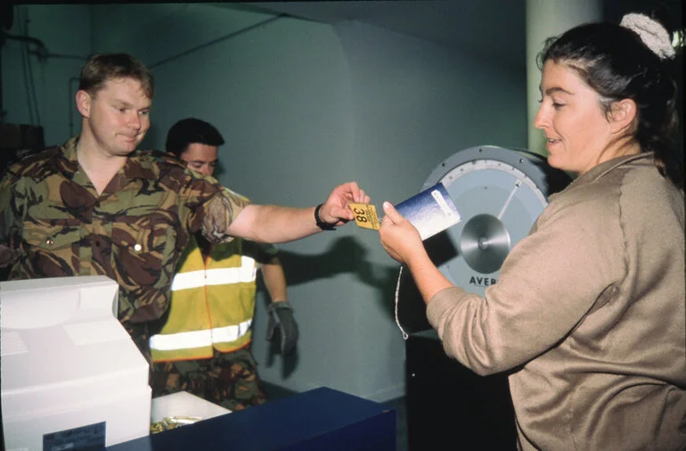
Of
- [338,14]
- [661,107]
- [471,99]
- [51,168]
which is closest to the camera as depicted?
[661,107]

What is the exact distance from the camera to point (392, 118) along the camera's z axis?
3471mm

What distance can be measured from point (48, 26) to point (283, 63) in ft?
10.9

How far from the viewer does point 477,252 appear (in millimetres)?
1594

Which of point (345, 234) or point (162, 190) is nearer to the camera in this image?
point (162, 190)

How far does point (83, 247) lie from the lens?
1661 mm

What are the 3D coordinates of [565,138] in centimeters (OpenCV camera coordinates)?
(44, -17, 102)

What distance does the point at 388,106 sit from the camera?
3.44 meters

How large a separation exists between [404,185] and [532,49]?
1.65 meters

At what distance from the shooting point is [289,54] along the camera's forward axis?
11.6ft

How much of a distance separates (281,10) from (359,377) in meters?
2.32

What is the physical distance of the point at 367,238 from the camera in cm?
331

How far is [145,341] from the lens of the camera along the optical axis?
169 cm

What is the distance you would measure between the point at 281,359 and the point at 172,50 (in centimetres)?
282

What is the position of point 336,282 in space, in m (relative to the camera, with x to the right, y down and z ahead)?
(-0.04, 0.36, 3.36)

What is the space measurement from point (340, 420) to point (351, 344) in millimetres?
2468

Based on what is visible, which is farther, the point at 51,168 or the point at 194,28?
the point at 194,28

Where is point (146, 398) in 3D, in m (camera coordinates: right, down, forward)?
(-0.31, 0.27, 0.81)

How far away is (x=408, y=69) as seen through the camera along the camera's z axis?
11.7ft

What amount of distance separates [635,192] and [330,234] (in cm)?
253

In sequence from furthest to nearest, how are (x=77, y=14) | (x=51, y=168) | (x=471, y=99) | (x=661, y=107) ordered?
1. (x=77, y=14)
2. (x=471, y=99)
3. (x=51, y=168)
4. (x=661, y=107)

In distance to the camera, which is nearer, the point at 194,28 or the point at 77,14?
the point at 194,28

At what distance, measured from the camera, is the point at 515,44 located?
3.88m
